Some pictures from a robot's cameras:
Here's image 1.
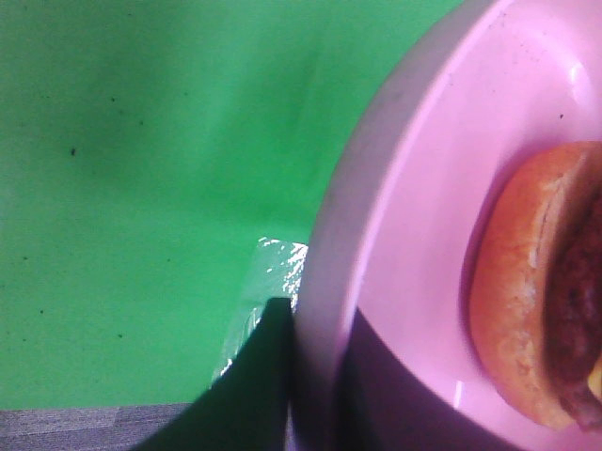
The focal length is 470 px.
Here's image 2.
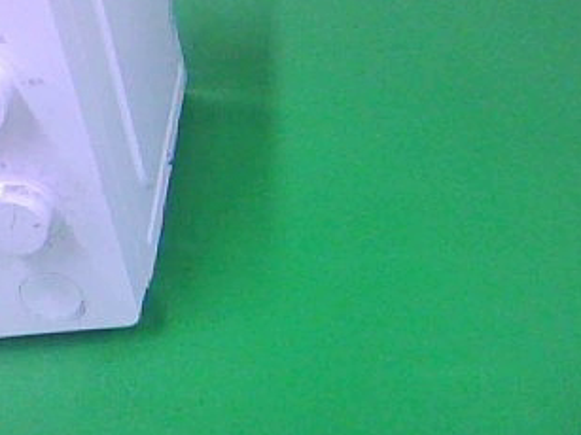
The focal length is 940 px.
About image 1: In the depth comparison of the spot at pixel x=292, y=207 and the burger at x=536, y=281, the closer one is the burger at x=536, y=281.
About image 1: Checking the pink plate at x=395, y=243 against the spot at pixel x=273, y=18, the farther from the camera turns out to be the spot at pixel x=273, y=18.
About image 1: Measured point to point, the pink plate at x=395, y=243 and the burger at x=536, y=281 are 4.9 cm apart.
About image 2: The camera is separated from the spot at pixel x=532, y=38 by 82.1 cm.
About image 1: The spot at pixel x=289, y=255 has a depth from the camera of 31.5 cm.
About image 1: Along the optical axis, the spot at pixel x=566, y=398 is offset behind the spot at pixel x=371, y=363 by 6.2 cm.
